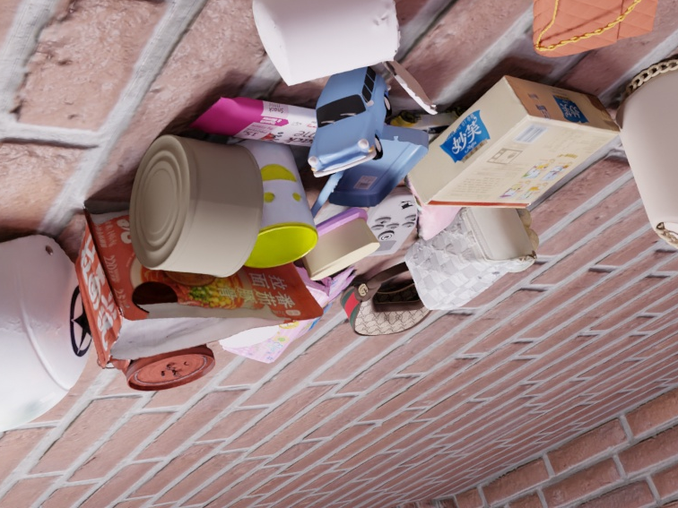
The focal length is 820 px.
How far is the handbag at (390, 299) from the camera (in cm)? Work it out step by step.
Opposite edges: (349, 323), (417, 291)
True span ~ 11.1 cm
Apparent span = sqrt((417 - 349)**2 + (323 - 291)**2) = 75 px
Depth = focal length * true span / apparent span = 820 * 11.1 / 75 = 121.4 cm
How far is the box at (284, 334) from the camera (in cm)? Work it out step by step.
Opposite edges: (254, 359), (351, 267)
True span ~ 18.9 cm
Apparent span = sqrt((351 - 254)**2 + (359 - 267)**2) = 134 px
Depth = focal length * true span / apparent span = 820 * 18.9 / 134 = 115.7 cm
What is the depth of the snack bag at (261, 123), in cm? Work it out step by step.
Opposite edges: (199, 116), (314, 135)
True span ~ 11.2 cm
Apparent span = sqrt((314 - 199)**2 + (135 - 116)**2) = 117 px
Depth = focal length * true span / apparent span = 820 * 11.2 / 117 = 78.5 cm
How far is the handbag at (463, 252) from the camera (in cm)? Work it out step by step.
Opposite edges: (414, 285), (530, 217)
True span ~ 17.7 cm
Apparent span = sqrt((530 - 414)**2 + (285 - 217)**2) = 134 px
Depth = focal length * true span / apparent span = 820 * 17.7 / 134 = 108.3 cm
